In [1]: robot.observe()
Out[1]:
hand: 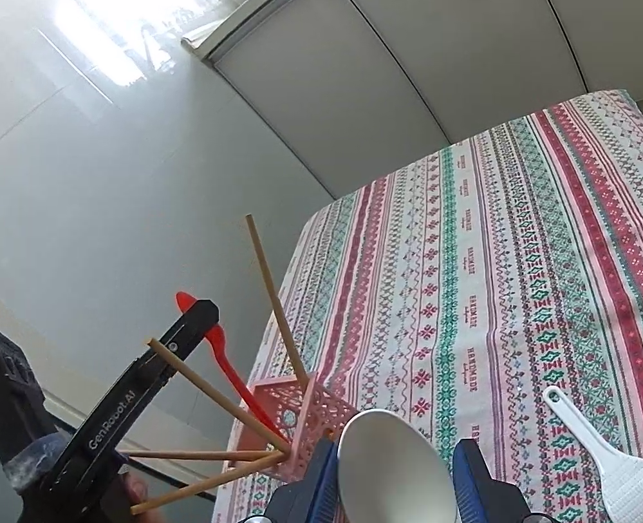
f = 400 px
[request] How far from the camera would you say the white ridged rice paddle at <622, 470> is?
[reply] It's 16.5 centimetres away.
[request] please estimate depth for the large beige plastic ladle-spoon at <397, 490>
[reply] I'd say 10.3 centimetres.
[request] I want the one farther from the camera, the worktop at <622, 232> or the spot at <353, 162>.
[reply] The spot at <353, 162>, I'd say.
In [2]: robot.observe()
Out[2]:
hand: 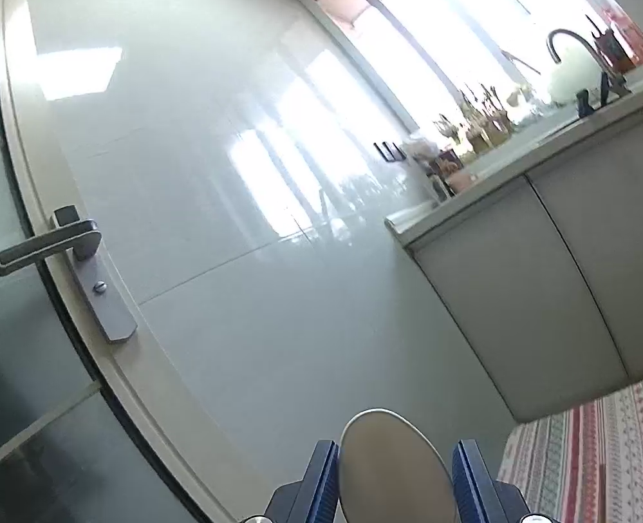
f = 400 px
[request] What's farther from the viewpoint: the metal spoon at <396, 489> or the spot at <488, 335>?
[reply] The spot at <488, 335> is farther.
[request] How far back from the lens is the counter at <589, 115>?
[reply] 75.8 centimetres.
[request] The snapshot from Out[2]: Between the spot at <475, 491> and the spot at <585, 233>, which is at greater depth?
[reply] The spot at <585, 233>, by depth.
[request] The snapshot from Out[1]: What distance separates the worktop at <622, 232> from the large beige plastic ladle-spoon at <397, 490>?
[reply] They're about 33.0 centimetres apart.
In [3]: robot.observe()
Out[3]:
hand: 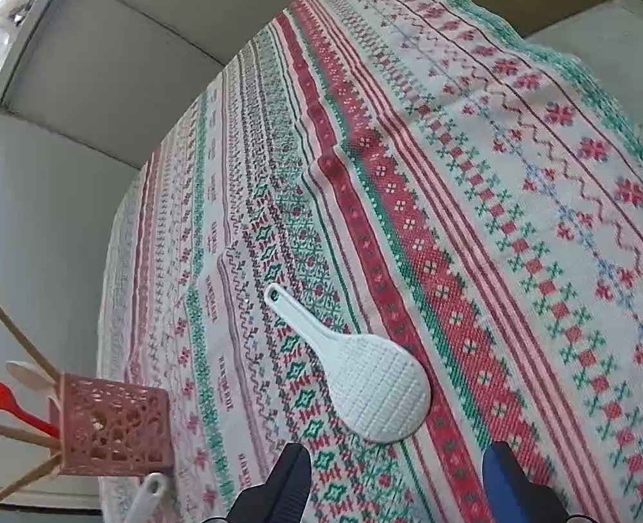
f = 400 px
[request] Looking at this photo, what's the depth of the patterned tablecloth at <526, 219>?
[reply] Maybe 15.9 centimetres.
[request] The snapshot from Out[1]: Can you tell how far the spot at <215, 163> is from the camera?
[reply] It's about 91.0 centimetres away.
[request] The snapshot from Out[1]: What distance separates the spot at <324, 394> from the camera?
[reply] 28.9 centimetres or so.
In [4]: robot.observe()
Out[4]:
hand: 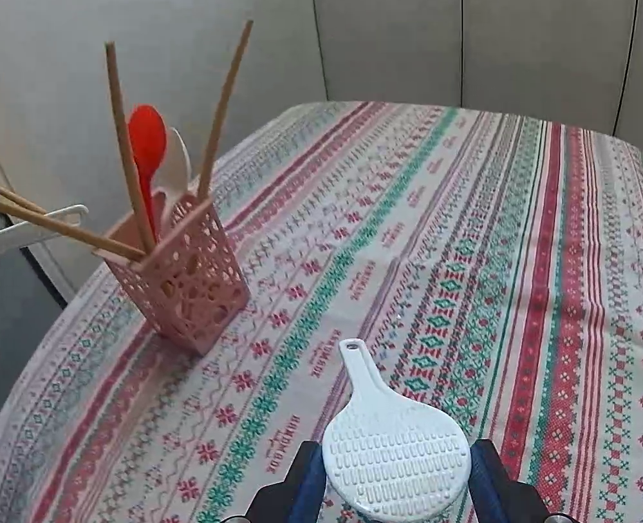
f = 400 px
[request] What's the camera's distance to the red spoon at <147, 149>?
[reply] Roughly 22.1 centimetres.
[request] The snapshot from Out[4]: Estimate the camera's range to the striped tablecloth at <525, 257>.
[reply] I'd say 31.0 centimetres.
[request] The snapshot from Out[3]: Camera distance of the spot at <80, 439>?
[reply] That's 23.4 centimetres.
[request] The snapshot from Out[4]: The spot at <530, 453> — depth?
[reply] Its depth is about 18.6 centimetres.
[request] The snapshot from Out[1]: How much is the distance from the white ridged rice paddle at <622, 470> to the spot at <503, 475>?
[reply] Straight line: 8.8 centimetres.
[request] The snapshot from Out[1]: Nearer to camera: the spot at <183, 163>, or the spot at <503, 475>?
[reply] It's the spot at <503, 475>.
